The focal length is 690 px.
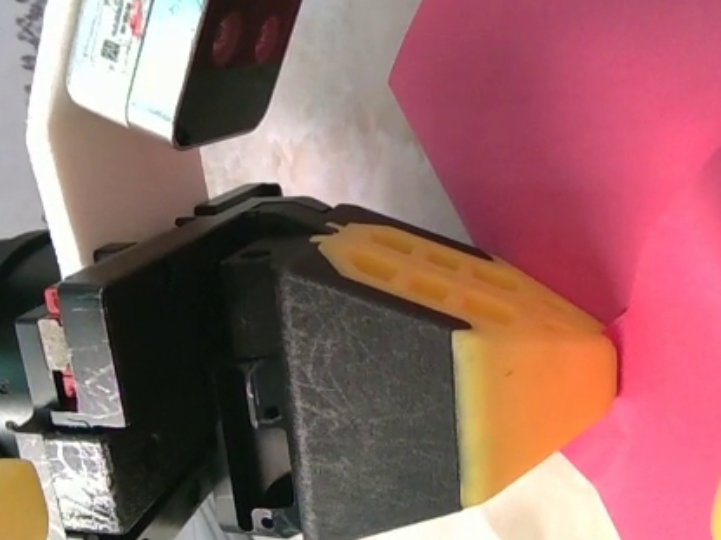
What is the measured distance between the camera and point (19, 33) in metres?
0.59

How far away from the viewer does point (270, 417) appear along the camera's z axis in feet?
0.43

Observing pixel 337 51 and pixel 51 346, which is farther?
pixel 337 51

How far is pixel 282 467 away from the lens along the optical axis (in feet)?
0.45

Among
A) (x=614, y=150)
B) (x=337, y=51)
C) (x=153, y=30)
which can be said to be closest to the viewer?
(x=153, y=30)

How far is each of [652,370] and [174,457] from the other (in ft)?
0.29

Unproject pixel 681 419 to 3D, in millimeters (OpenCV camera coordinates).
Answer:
(59, 27, 124)

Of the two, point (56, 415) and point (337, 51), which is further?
point (337, 51)

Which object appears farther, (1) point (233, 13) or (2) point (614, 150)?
(2) point (614, 150)

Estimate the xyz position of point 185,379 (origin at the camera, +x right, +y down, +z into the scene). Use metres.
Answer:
(-0.031, 0.019, 0.124)

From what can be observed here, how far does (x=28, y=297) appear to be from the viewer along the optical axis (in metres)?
0.14

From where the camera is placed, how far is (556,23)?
14.1 cm

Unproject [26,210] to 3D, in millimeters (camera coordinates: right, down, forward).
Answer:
(-297, -53, 612)

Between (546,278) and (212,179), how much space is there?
0.32 metres

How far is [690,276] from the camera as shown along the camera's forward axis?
11.7 centimetres

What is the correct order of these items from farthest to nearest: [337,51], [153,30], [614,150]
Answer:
[337,51]
[614,150]
[153,30]

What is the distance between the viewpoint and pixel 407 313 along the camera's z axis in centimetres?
11.7

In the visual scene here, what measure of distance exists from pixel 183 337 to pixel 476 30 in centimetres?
10.3

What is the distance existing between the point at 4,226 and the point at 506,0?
0.57 metres

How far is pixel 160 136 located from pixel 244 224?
0.119 ft

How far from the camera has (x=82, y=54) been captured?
110mm

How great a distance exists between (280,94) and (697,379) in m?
0.23

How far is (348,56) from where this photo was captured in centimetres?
23.3
